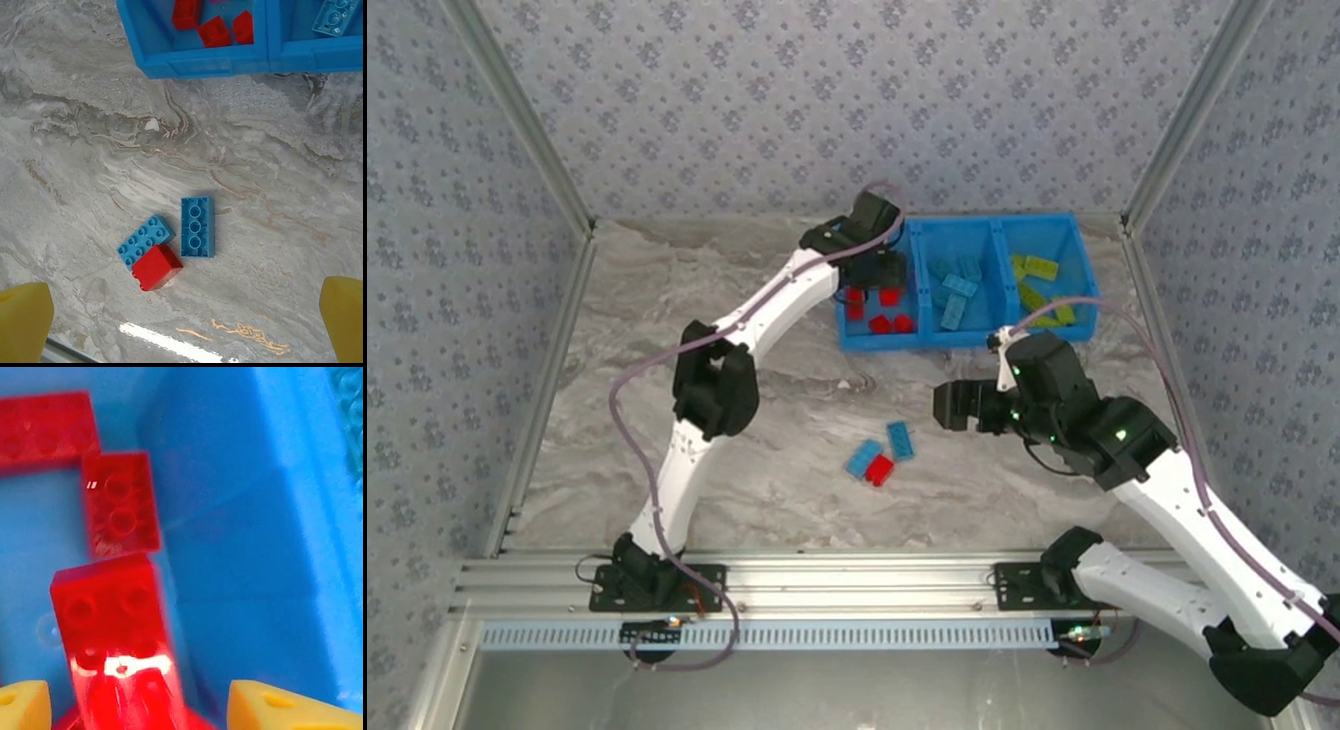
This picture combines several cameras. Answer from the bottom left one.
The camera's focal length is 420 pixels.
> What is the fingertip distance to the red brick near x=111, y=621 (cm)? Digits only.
4.8
